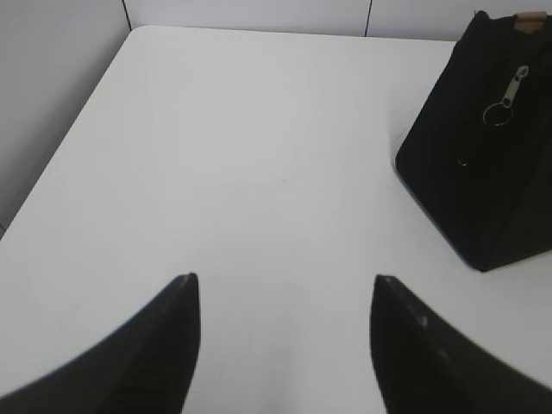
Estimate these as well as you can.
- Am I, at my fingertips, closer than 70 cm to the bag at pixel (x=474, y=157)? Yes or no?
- yes
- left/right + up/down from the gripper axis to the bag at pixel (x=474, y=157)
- 16.3 cm to the right, then 2.4 cm down
